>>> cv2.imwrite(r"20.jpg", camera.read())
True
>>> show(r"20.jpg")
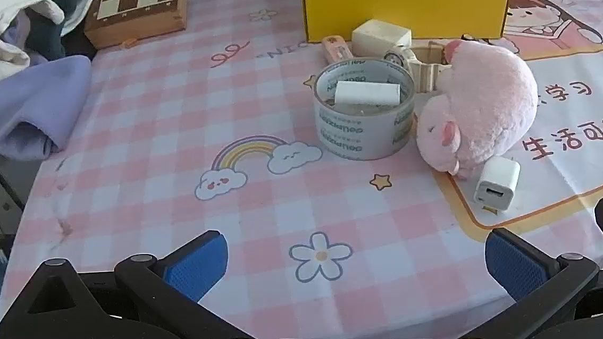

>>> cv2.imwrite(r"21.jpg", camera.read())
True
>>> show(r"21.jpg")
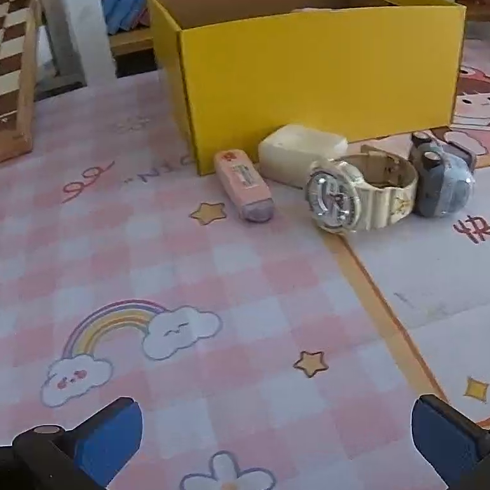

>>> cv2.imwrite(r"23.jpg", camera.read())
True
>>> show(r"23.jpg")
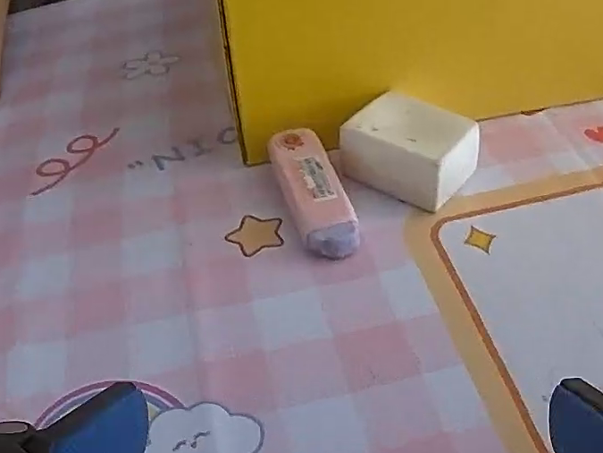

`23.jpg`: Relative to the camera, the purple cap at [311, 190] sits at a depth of 28.3 centimeters.
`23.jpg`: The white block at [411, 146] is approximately 6.1 centimeters in width.
